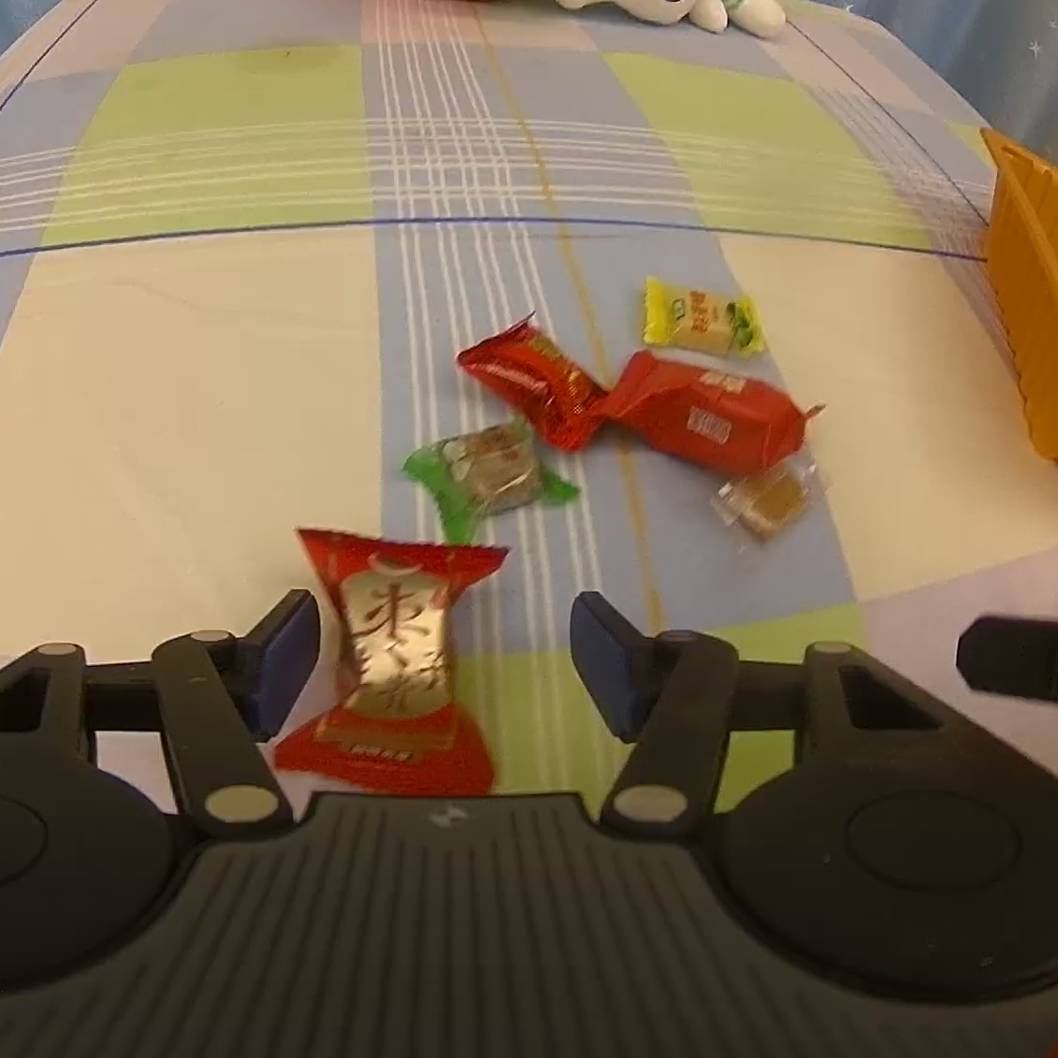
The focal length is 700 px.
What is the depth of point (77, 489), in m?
0.20
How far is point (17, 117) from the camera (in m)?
0.33
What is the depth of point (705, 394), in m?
0.20
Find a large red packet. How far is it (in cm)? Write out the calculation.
Pixel: (717, 419)
Endpoints: (691, 460), (723, 371)
Apparent size = sqrt((723 - 691)**2 + (460 - 371)**2) = 95 px
True size ~ 2.9 cm
Depth = focal length * true size / apparent size = 700 * 2.9 / 95 = 21.4 cm
